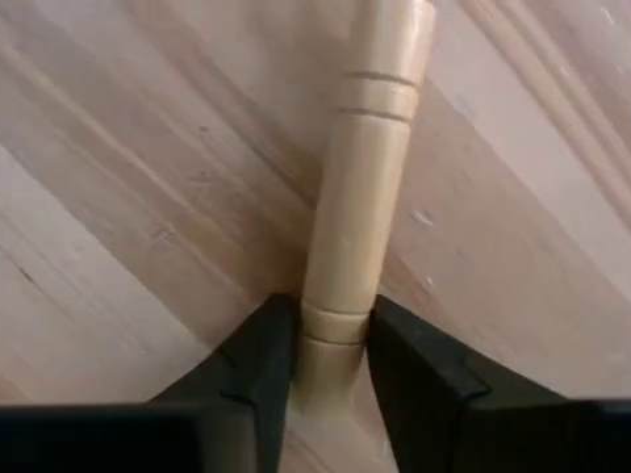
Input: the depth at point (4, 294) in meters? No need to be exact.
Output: 0.10
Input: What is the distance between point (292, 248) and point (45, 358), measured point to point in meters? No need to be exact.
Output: 0.07
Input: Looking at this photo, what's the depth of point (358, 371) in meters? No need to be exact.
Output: 0.10
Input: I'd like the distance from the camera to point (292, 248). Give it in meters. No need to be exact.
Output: 0.11
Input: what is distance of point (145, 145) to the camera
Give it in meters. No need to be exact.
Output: 0.10
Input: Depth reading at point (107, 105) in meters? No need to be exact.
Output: 0.10
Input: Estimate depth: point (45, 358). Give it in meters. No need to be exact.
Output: 0.10
